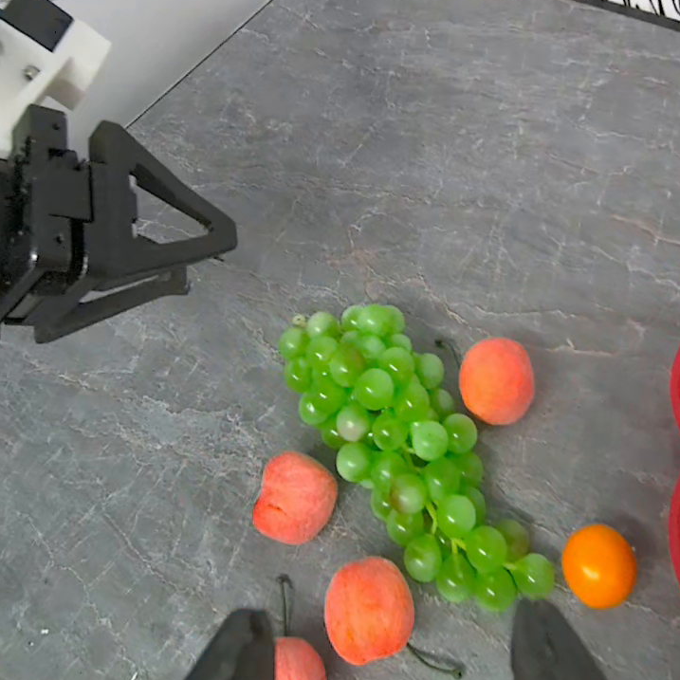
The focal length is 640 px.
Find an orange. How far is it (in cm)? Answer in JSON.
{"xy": [595, 560], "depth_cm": 28.3}
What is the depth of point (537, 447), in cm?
34.5
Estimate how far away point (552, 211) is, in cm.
42.5
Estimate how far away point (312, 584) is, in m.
0.328
